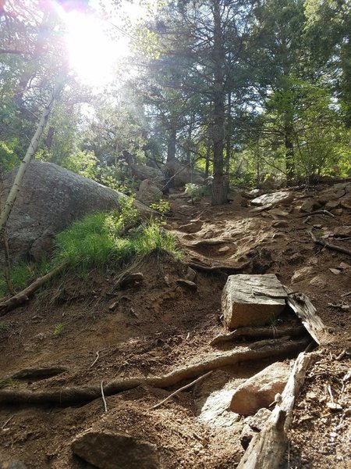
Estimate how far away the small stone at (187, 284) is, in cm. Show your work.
Endpoints: (176, 280), (197, 288)
Physical span ≈ 33.0 cm
Span in the image = √((197 − 176)² + (288 − 280)²) = 22 px
Focal length ≈ 300 px
Depth = focal length × physical span / span in the image = 300 × 33.0 / 22 = 450.0 cm
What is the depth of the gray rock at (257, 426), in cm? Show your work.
Endpoints: (269, 409), (241, 445)
Physical span ≈ 26.3 cm
Span in the image = √((269 − 241)² + (445 − 409)²) = 46 px
Depth = focal length × physical span / span in the image = 300 × 26.3 / 46 = 171.5 cm
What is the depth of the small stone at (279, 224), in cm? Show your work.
Endpoints: (271, 224), (288, 223)
Physical span ≈ 33.9 cm
Span in the image = √((288 − 271)² + (224 − 223)²) = 17 px
Depth = focal length × physical span / span in the image = 300 × 33.9 / 17 = 598.2 cm
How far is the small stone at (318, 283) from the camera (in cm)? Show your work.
Endpoints: (310, 279), (326, 285)
Physical span ≈ 21.4 cm
Span in the image = √((326 − 310)² + (285 − 279)²) = 17 px
Depth = focal length × physical span / span in the image = 300 × 21.4 / 17 = 377.6 cm
